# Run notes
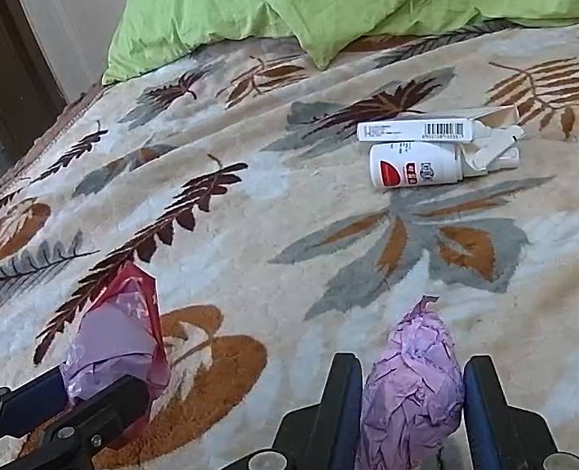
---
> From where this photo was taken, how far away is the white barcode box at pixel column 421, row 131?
31.9 cm or so.
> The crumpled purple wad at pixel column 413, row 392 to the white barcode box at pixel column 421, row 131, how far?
The distance is about 23.1 cm.
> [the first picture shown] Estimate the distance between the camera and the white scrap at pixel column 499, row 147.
It's about 29.4 cm away.
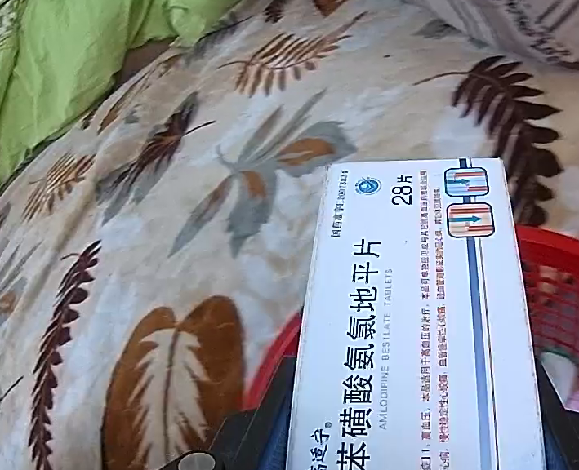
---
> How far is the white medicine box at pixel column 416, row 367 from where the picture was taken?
I'd estimate 9.7 cm.
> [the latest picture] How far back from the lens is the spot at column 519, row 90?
Around 31.1 cm.
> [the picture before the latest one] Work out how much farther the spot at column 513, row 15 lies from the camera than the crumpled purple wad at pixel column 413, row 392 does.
Depth difference is 38.4 cm.
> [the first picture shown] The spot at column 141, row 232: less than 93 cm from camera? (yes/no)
Yes
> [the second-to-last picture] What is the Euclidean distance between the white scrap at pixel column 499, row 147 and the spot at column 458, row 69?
roughly 19.3 cm
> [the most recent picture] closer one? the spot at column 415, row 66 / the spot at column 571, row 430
The spot at column 571, row 430.
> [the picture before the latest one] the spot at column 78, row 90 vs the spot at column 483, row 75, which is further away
The spot at column 78, row 90 is further.
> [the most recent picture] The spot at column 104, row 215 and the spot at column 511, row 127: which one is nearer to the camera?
The spot at column 511, row 127, it seems.
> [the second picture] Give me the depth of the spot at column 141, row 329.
Roughly 32.9 cm.
